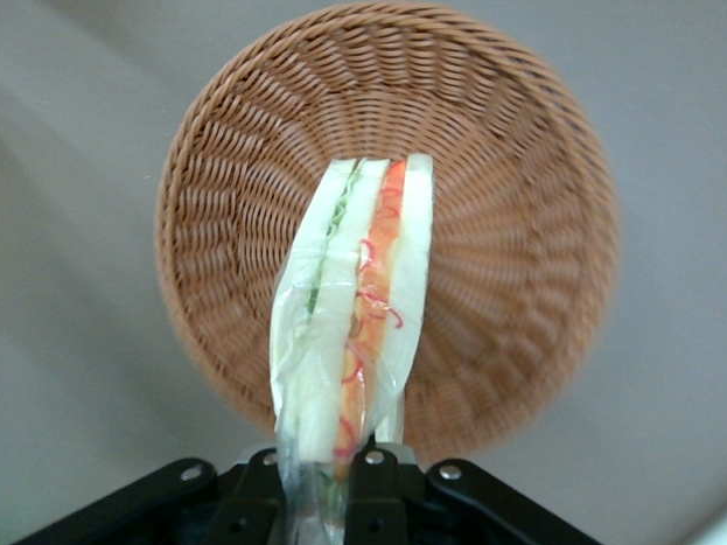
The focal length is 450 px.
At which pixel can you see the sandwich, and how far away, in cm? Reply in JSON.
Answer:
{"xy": [350, 328], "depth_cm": 13.6}

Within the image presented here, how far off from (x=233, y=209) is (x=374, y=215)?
0.208 m

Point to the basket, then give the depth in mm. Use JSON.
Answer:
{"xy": [508, 225], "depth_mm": 304}

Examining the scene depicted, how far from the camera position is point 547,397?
270 millimetres

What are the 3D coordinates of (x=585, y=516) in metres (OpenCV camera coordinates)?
(0.169, 0.186, 0.338)

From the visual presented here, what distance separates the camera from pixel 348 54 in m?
0.286

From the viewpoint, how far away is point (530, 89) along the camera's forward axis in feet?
0.821

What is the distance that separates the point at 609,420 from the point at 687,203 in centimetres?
16.1

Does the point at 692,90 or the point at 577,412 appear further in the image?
the point at 577,412

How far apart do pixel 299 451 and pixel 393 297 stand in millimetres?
53

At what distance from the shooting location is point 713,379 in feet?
1.013

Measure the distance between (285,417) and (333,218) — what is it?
2.73 inches

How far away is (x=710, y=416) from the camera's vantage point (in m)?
0.312

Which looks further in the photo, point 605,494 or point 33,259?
point 33,259

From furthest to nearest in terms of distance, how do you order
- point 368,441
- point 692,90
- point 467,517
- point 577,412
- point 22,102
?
point 22,102, point 577,412, point 692,90, point 368,441, point 467,517

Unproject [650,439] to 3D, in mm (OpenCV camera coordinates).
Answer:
(208, 121, 322)

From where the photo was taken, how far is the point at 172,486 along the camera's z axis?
10.4 centimetres

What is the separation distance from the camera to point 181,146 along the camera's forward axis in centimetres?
30.0

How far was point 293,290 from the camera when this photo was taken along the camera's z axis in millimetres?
143
